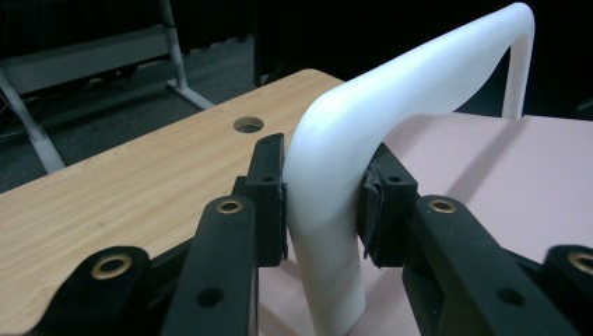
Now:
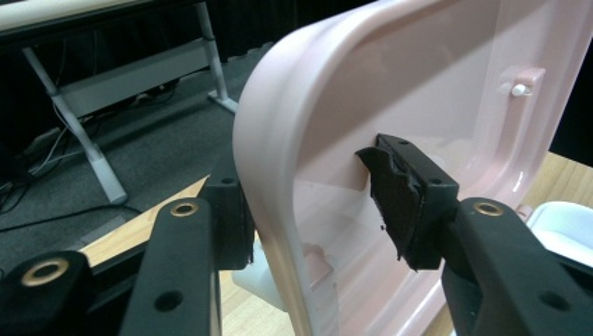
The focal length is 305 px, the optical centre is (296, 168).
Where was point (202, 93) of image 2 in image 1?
[161, 81]
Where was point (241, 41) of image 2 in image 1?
[204, 33]
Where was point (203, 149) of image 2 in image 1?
hidden
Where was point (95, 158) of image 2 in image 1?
[39, 140]
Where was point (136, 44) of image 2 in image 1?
[91, 24]
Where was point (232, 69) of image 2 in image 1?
[194, 60]
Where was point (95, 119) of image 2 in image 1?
[41, 100]
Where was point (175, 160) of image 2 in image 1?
hidden
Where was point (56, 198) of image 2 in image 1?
out of view
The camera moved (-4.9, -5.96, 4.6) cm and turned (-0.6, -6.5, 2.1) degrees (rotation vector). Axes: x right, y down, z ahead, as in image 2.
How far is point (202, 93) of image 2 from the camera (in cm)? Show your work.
In image 1: (161, 81)
Lens distortion: small
Corrected for the turn = (161, 81) rotated by (0.6, 6.5, -2.1) degrees = (197, 86)
Parallax in y = 86 − 93 = -7 px, too small to triangulate
Estimated depth ≈ 198.8 cm
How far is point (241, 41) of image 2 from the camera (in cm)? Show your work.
In image 1: (204, 33)
Lens distortion: small
Corrected for the turn = (204, 33) rotated by (0.6, 6.5, -2.1) degrees = (236, 36)
Parallax in x = 236 − 241 = -5 px, too small to triangulate
Estimated depth ≈ 228.2 cm
